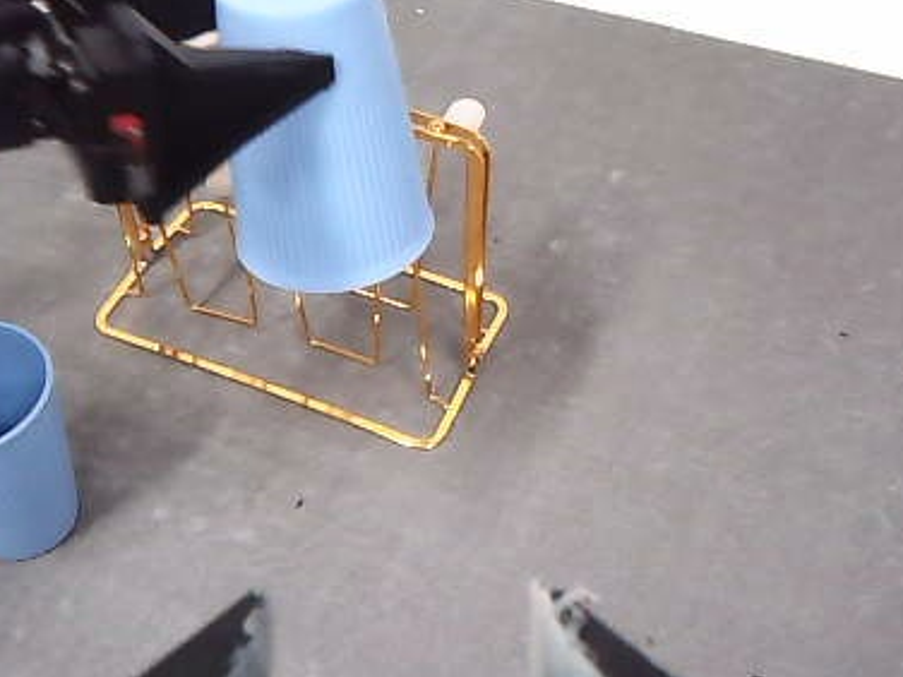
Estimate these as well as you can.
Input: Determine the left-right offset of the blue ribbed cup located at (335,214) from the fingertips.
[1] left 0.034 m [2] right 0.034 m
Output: [1]
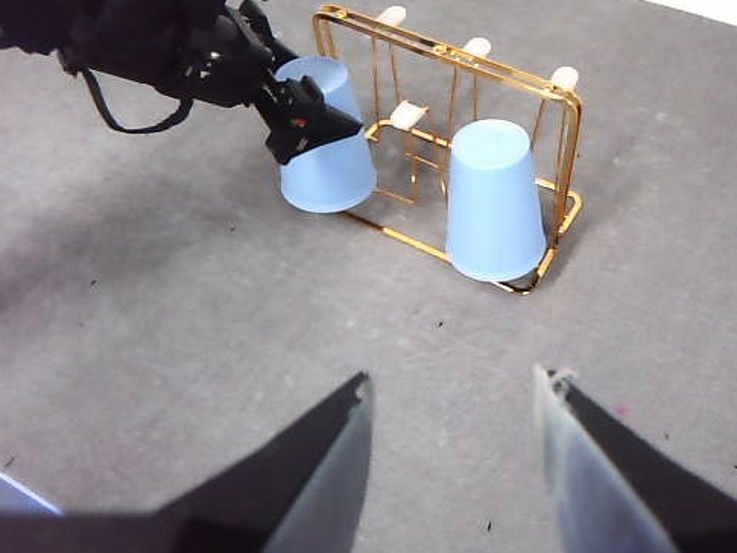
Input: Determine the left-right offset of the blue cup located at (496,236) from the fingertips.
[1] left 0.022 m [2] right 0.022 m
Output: [2]
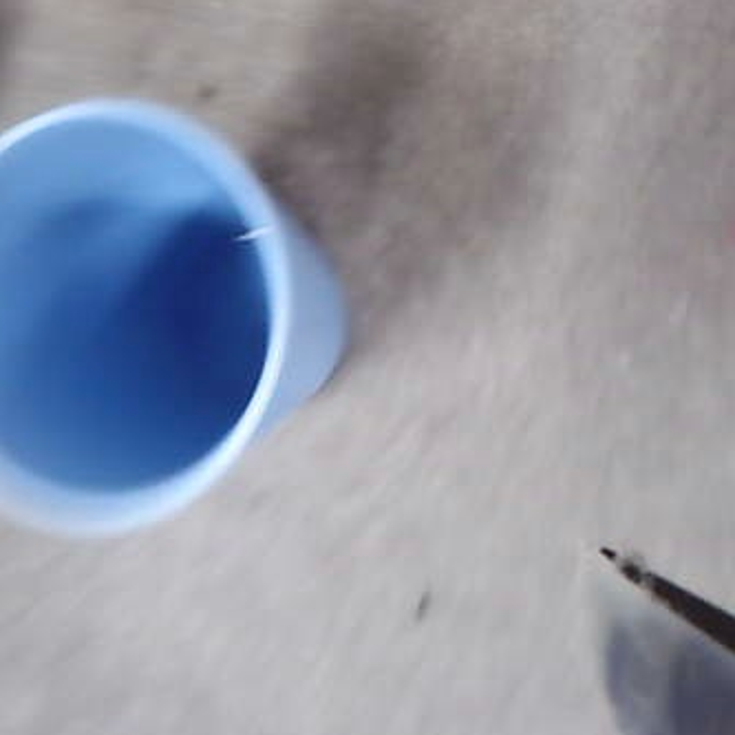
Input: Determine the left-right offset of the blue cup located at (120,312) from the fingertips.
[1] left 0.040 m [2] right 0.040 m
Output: [1]
